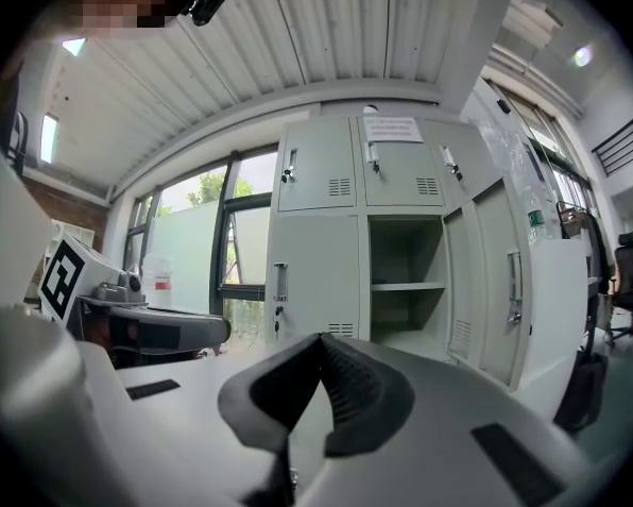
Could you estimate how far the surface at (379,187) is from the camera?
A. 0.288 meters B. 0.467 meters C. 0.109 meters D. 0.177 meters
B
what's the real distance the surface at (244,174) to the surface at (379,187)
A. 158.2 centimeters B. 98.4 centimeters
A
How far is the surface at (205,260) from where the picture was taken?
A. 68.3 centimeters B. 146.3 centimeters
B
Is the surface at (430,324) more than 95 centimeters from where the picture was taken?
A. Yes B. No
B
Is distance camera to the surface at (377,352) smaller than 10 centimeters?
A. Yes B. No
A
